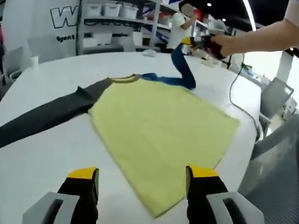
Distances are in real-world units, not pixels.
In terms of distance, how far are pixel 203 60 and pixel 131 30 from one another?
6.322ft

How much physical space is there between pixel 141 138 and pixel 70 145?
0.138 meters

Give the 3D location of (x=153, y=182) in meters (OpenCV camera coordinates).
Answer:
(0.007, 0.104, 0.164)

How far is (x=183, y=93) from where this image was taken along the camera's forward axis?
44.3cm

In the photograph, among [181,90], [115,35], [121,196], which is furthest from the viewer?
[115,35]

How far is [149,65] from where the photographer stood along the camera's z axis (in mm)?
726

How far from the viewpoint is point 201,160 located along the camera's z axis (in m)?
0.207

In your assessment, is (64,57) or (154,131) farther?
(64,57)

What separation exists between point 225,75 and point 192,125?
1.067 meters

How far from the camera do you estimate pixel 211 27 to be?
0.346m

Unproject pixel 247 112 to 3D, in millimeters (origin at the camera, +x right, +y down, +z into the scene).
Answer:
(438, 3, 425)

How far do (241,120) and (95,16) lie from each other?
2.220 meters

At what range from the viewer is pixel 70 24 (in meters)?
1.590

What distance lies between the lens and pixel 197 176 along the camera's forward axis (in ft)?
0.285

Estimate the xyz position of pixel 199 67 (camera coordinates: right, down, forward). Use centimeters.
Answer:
(45.5, -40.3, 101.7)

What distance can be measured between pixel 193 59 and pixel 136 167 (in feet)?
5.288

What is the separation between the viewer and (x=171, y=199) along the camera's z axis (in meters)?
0.144

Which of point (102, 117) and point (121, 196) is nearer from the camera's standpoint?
point (121, 196)

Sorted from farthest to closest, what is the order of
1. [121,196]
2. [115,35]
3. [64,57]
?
[115,35] → [64,57] → [121,196]

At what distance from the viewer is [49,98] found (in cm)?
29.1

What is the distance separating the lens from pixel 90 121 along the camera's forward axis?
250 mm

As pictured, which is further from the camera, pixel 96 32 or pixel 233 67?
pixel 233 67
